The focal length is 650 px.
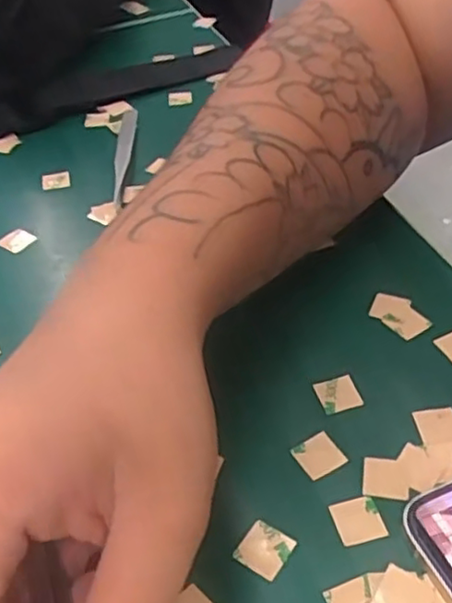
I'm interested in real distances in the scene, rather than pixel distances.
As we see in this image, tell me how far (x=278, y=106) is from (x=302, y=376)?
0.106m

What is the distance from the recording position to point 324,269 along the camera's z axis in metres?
0.299

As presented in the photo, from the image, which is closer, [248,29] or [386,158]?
[386,158]

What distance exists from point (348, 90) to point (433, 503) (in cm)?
16.9

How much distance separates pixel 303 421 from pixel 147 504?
10.2 centimetres

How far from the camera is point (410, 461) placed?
0.225 metres

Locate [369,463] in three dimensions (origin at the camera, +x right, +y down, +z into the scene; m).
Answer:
(0.050, 0.057, 0.226)

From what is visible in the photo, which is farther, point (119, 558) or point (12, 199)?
point (12, 199)

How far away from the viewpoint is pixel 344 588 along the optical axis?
195 millimetres

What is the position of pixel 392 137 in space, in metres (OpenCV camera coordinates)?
(0.074, -0.072, 0.290)

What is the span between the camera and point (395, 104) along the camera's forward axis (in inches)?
11.37

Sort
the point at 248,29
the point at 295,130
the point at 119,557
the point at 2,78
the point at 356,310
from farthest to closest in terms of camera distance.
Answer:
the point at 248,29, the point at 2,78, the point at 356,310, the point at 295,130, the point at 119,557

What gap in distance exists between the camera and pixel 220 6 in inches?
42.16

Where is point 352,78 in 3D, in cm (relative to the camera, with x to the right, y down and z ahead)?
(5.3, -9.4, 27.7)

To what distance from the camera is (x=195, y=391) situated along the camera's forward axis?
169 millimetres

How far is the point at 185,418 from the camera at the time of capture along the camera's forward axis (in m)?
0.161

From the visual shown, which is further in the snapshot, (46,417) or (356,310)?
(356,310)

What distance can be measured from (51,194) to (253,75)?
0.150 metres

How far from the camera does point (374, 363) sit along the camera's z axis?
26.0 centimetres

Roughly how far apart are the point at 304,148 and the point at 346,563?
15.2 cm

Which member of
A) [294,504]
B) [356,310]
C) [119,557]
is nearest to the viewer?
[119,557]

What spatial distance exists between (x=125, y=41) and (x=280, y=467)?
42.3cm

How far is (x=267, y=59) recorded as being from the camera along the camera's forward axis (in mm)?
280
